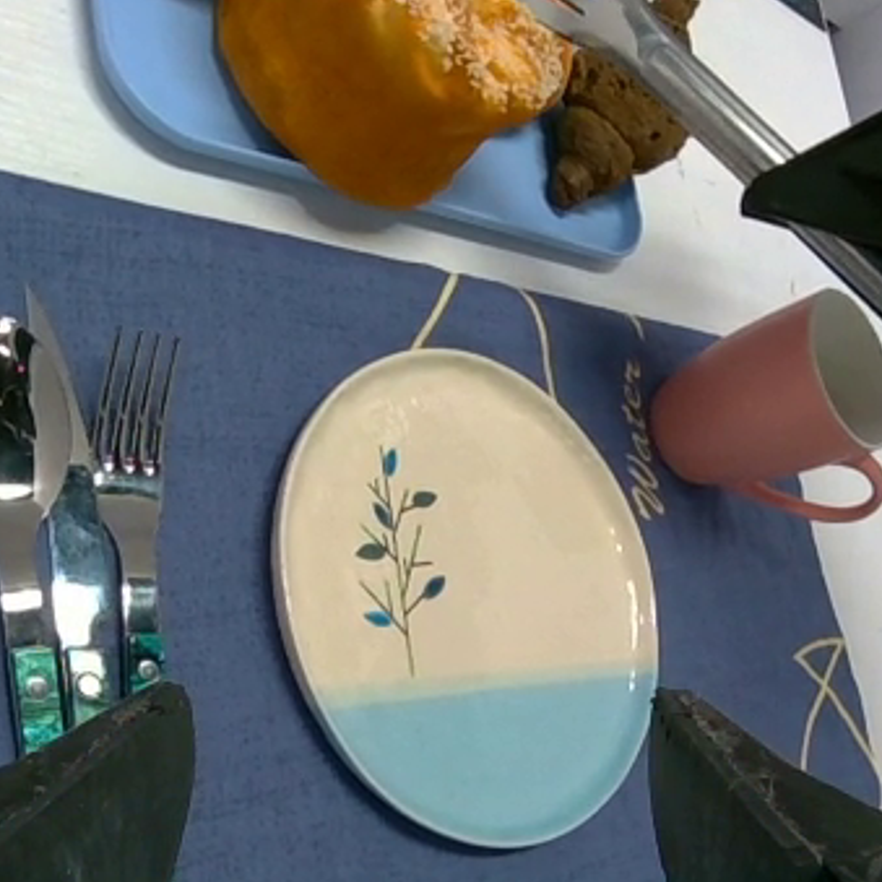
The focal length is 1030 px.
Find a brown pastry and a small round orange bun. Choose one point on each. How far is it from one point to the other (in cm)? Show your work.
Brown pastry: pixel (615, 128), depth ~ 51.2 cm
Small round orange bun: pixel (383, 66), depth ~ 35.6 cm
Offset across the image ~ 11.7 cm
Depth offset = 51.2 - 35.6 = 15.6 cm
Distance = sqrt(offset across the image**2 + depth offset**2) = sqrt(11.7**2 + 15.6**2) = 19.5 cm
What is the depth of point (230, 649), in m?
0.35
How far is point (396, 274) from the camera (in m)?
0.44
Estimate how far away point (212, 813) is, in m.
0.33
